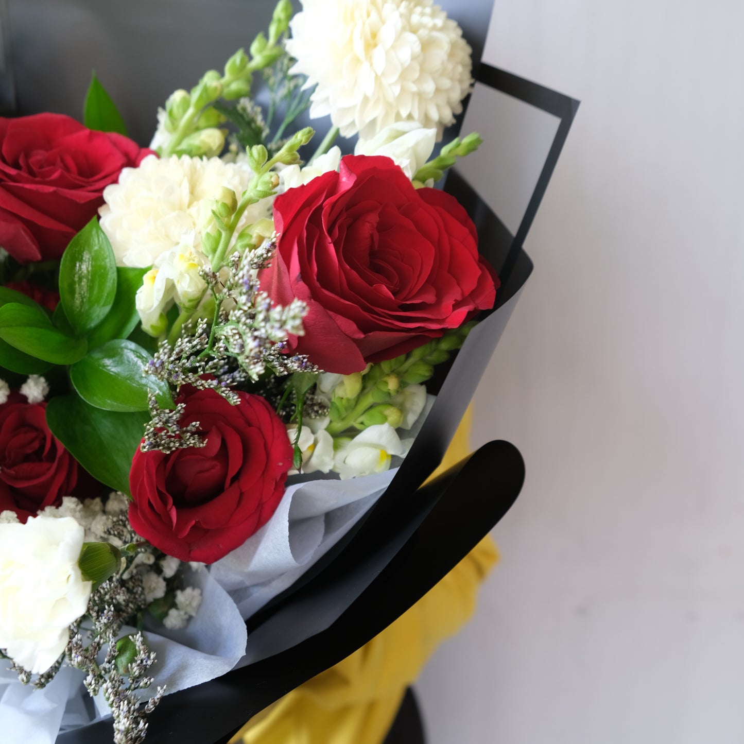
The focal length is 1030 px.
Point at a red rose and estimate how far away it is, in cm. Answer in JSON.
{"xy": [375, 265], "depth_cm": 37.5}
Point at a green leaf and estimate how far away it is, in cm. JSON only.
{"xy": [88, 278], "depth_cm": 39.9}
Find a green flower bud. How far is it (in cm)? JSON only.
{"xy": [203, 143], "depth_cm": 45.7}
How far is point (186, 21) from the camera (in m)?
0.532
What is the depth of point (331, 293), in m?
0.353
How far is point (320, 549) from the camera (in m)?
0.391
